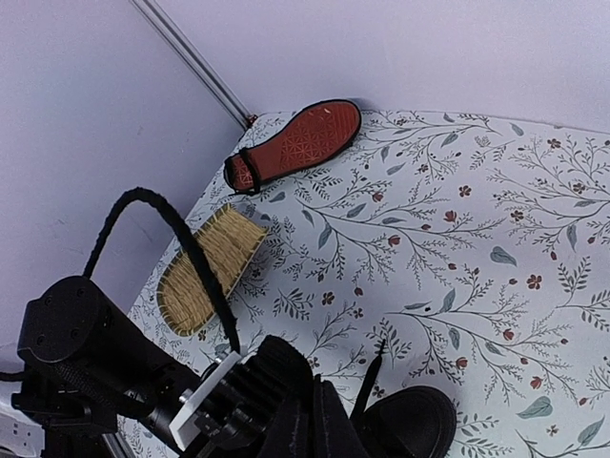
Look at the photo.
> Width across the shoe near (322, 131), please.
1: 11.0 cm 2: 5.0 cm 3: 3.4 cm 4: 7.4 cm
4: 7.4 cm
> From where the camera stands, is the floral cloth or the shoe near (322, 131) closer?
1: the shoe 2: the floral cloth
2: the floral cloth
> I'd like the real length of the shoe near (322, 131), please.
1: 53.7 cm 2: 24.5 cm
2: 24.5 cm
> What's the as-the-crow-flies distance from the shoe near (322, 131) to the floral cloth near (450, 239)?
1: 12.1 cm 2: 25.9 cm 3: 55.1 cm 4: 5.7 cm
2: 25.9 cm
